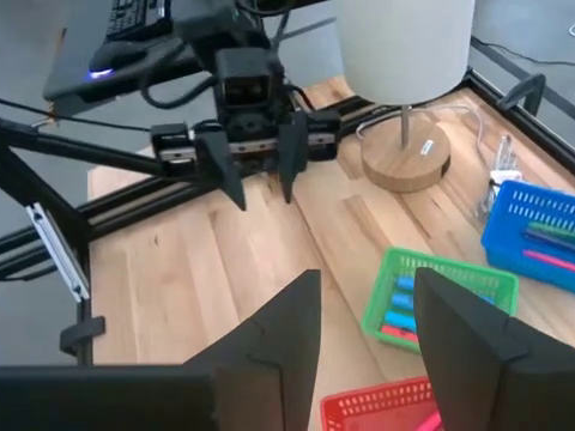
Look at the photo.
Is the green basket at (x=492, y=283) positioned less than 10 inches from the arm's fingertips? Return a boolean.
False
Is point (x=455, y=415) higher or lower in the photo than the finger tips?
Lower
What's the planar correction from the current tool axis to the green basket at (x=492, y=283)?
Right 6.9 inches; down 6.9 inches
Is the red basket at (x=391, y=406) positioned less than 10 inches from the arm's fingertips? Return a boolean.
False
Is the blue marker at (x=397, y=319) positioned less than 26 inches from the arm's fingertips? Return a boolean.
True
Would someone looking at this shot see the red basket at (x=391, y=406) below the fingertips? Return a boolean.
True
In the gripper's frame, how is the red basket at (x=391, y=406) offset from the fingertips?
Right 2.0 inches; down 11.0 inches; forward 8.7 inches
